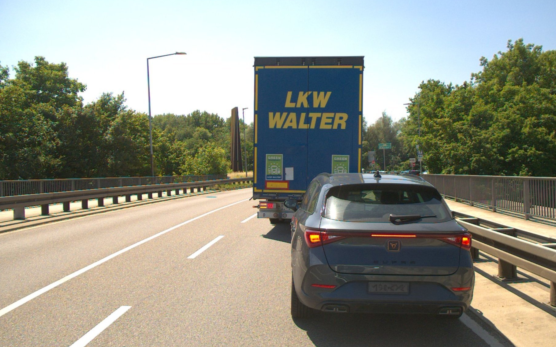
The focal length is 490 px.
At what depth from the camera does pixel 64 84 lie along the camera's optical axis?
34.2 m

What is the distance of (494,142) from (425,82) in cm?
3120

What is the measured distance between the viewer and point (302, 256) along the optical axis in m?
4.70

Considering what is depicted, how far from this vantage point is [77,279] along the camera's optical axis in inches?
267

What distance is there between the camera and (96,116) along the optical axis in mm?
32206

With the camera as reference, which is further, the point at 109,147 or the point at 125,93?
the point at 125,93

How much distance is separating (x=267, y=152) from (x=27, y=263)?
5.55 meters

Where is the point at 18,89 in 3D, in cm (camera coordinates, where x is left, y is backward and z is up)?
(1698, -3251, 525)

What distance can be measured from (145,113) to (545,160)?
112ft

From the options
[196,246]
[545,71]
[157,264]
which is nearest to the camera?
[157,264]

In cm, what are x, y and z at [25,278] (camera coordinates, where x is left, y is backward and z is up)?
(352, -696, -140)

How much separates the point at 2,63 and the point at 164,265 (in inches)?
1184

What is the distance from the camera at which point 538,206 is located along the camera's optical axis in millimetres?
11427

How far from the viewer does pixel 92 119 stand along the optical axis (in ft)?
99.7

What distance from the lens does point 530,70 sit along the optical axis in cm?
5983

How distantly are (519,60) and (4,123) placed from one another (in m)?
56.9

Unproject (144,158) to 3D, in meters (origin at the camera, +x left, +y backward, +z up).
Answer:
(9.27, -34.49, 1.01)

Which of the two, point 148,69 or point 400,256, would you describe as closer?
point 400,256

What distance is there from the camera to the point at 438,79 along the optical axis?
69.6m

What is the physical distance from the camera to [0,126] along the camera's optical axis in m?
31.3

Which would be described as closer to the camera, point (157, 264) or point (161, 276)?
point (161, 276)

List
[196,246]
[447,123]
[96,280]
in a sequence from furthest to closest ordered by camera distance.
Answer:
[447,123] > [196,246] > [96,280]

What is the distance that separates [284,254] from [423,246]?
4910 mm
